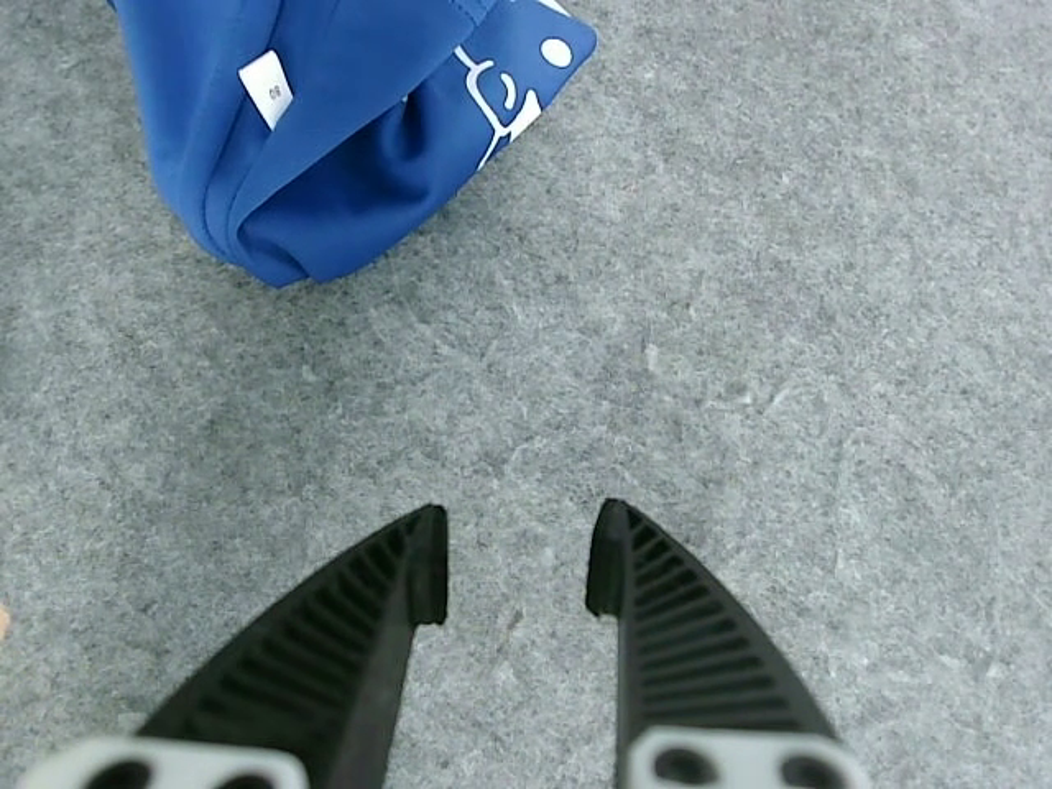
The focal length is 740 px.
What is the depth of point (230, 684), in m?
0.09
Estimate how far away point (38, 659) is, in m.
0.22
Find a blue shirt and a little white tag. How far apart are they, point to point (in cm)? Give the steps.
Blue shirt: pixel (411, 89), depth ≈ 21.8 cm
Little white tag: pixel (265, 81), depth ≈ 20.7 cm
Offset across the image ≈ 3.9 cm
Depth offset = 21.8 - 20.7 = 1.1 cm
Straight-line distance = sqrt(offset across the image^2 + depth offset^2) = sqrt(3.9^2 + 1.1^2) = 4.1 cm
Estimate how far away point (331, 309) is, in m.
0.25
